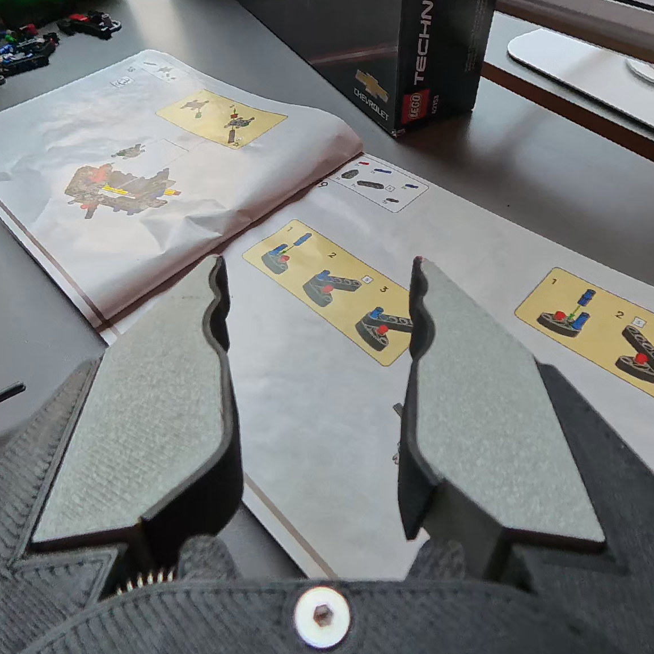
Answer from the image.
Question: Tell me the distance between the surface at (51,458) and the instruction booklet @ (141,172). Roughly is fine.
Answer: Approximately 26 cm.

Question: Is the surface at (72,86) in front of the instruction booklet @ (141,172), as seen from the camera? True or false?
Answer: False

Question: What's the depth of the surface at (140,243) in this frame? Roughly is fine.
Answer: Somewhere near 23 cm.

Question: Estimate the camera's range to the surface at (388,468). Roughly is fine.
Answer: 17 cm from the camera.

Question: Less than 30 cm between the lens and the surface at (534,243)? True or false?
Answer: True

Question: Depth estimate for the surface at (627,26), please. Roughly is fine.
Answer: 23 cm, roughly.

